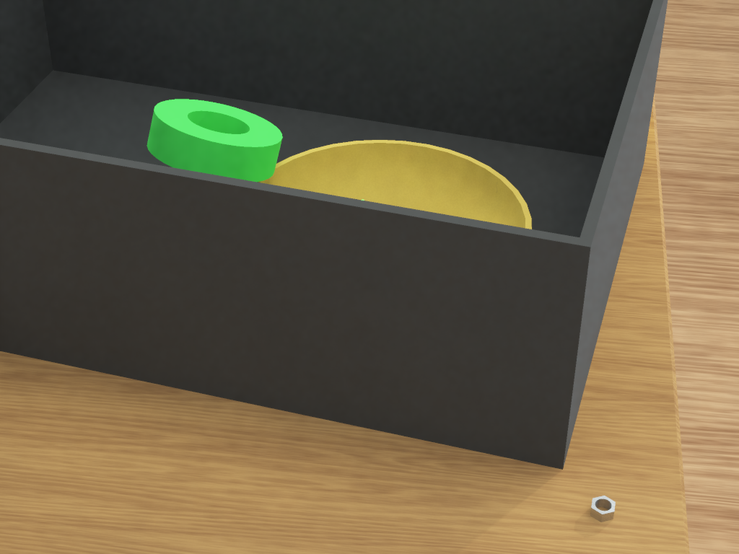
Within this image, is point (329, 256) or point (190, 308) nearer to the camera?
point (329, 256)

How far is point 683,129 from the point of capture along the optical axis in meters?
2.573

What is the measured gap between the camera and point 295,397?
0.630 meters

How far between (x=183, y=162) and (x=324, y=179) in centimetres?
9.0

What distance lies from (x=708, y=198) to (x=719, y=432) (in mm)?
588

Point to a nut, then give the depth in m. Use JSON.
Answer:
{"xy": [603, 503], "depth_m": 0.589}

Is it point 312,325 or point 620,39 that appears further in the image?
point 620,39

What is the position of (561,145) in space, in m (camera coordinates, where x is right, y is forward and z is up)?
(0.112, 0.810, 0.077)

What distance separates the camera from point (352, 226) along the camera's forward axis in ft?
1.849

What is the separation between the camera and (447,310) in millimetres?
575

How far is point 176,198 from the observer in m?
0.582

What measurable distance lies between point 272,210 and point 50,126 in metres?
0.307

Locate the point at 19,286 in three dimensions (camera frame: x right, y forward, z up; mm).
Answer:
(-161, 640, -4)

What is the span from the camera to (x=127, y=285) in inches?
24.39

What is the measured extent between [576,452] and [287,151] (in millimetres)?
282

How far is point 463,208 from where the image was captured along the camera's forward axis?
729 millimetres

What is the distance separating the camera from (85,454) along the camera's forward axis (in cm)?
61.4

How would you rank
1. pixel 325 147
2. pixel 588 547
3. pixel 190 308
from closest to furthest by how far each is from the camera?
pixel 588 547 < pixel 190 308 < pixel 325 147
